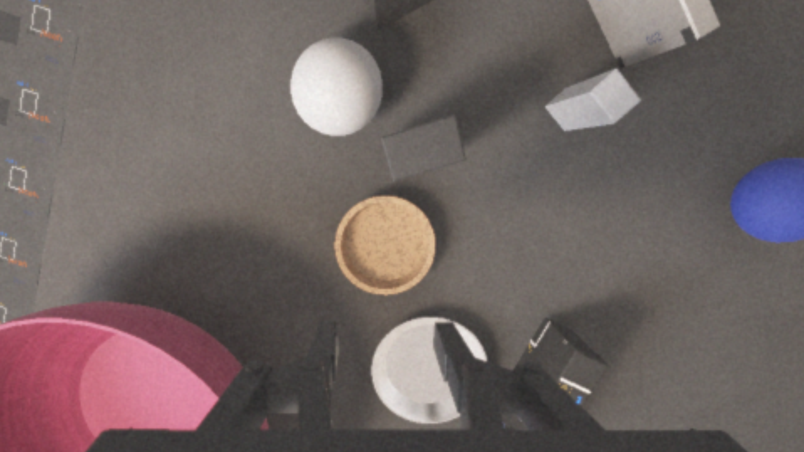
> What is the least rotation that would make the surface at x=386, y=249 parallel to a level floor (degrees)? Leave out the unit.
0
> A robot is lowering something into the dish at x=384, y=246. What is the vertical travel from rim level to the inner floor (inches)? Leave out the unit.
0.4
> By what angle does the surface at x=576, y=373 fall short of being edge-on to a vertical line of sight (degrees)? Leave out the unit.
89
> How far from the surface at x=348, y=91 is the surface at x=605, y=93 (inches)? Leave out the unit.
4.1
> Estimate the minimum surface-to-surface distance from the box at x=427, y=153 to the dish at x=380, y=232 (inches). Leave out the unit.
0.4
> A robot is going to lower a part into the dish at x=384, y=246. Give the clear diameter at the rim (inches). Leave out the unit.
1.8
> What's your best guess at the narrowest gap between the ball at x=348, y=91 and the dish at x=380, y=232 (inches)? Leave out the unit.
1.3
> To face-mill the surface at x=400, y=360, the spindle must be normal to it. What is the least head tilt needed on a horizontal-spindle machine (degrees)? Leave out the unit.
90
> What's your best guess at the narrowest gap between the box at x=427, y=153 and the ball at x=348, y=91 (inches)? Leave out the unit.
0.4
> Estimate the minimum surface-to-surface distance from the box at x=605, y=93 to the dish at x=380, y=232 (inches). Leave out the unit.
3.2
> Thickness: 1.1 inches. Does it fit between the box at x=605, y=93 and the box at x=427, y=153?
yes
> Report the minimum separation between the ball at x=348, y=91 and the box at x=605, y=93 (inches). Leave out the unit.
3.2
